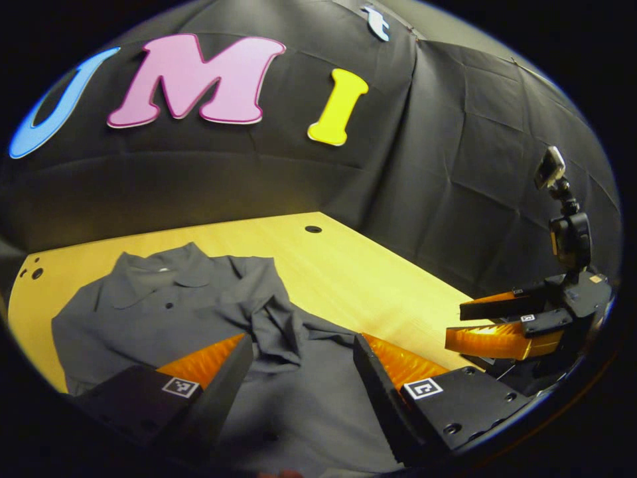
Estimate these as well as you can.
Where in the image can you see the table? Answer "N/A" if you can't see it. <359, 273>
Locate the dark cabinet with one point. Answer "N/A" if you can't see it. N/A
